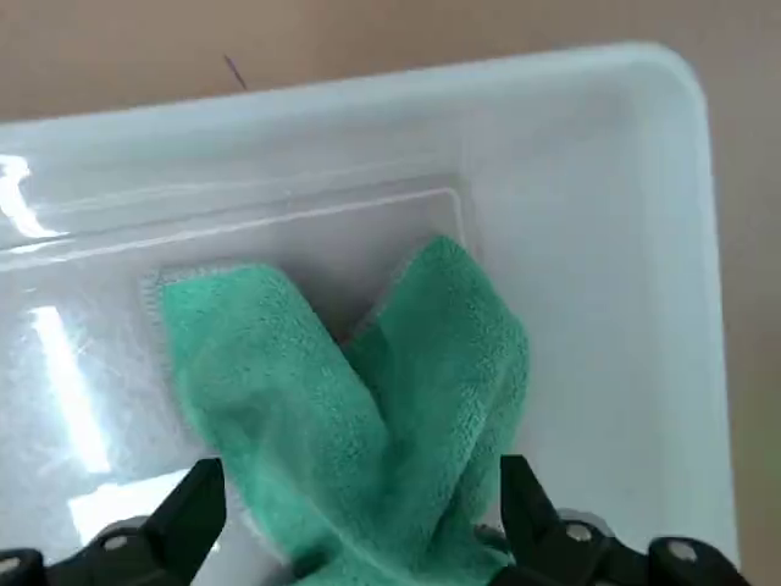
In this picture, the plastic box at (633,305) is left of the gripper or right?
Should be right.
How far above or below the gripper's pointing line does the plastic box at (633,305) sit in the in-hand camera (cm)?
Around 4.2 centimeters up, I think.
The green cloth at (355,402) - up or down from the tool axis in the wrist image?
Looks like up.
how far in front of the tool tip is the plastic box at (633,305), along the approach
Give it in cm.
About 6.7 centimeters, forward only.
how much do we shift the wrist sideways to center the fingers on the green cloth at (355,402)
Give it in cm.
Should be 0.3 centimeters to the left.
